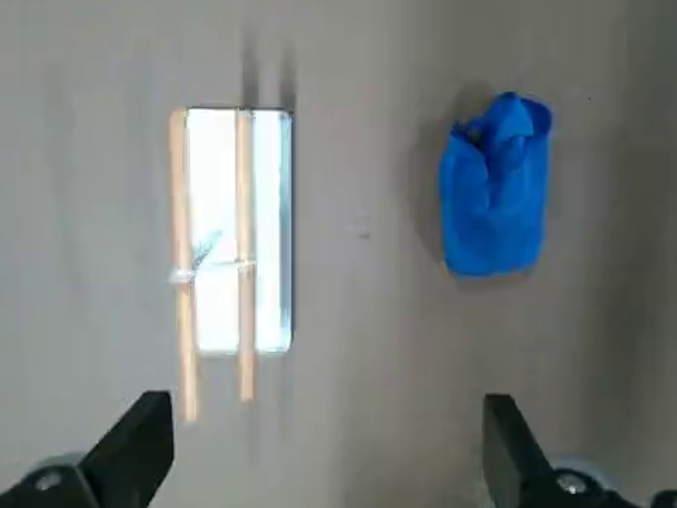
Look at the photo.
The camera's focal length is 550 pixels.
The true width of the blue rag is 98 mm.
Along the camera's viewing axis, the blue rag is 504 mm out.
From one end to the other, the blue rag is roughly 171 mm.
